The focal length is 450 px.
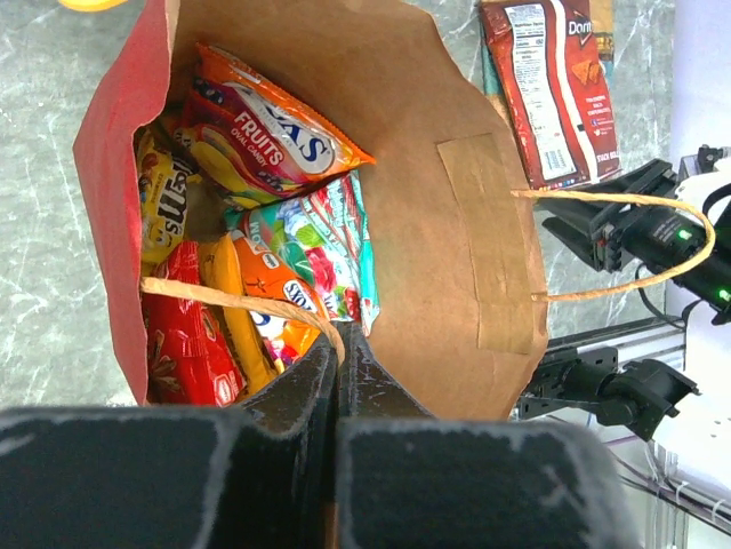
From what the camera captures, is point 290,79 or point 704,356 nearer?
point 290,79

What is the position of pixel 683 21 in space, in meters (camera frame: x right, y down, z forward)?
(0.503, -0.403, 0.698)

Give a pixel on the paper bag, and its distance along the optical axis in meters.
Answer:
[434,149], 0.291 meters

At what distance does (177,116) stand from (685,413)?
586 mm

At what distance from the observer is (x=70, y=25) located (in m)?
0.35

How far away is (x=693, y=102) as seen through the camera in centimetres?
71.2

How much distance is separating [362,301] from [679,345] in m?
0.68

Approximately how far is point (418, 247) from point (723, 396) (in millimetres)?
700

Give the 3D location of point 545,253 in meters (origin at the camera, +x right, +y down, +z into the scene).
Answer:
(0.244, -0.032, 0.599)

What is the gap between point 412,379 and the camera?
347 mm

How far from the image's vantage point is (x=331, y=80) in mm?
289

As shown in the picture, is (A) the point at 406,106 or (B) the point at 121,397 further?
(B) the point at 121,397

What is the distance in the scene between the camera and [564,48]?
54.0 centimetres

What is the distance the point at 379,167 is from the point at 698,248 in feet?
1.00

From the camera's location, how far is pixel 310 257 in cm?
36.7

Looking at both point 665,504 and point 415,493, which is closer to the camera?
point 415,493

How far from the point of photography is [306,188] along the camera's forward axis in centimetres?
36.7

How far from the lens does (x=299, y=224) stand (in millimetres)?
361
